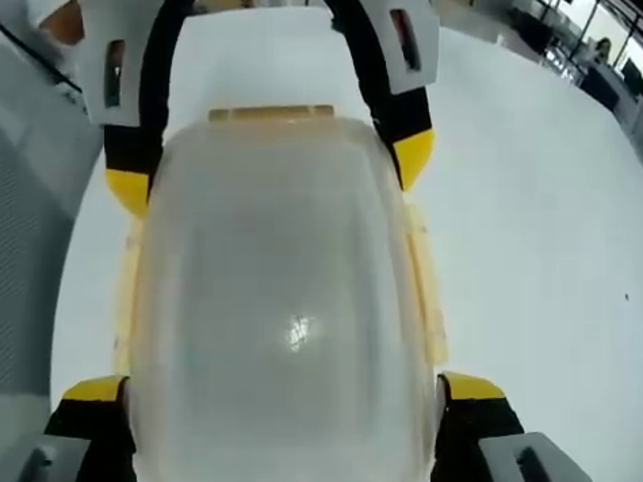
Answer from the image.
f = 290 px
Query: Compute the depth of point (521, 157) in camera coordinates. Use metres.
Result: about 0.254 m
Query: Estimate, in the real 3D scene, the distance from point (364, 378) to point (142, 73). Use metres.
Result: about 0.135 m
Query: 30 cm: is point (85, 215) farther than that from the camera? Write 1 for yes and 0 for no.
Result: 0
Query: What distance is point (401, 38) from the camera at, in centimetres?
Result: about 8.3 cm
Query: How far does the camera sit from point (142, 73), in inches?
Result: about 2.8 in
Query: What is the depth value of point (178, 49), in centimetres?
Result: about 27.9 cm
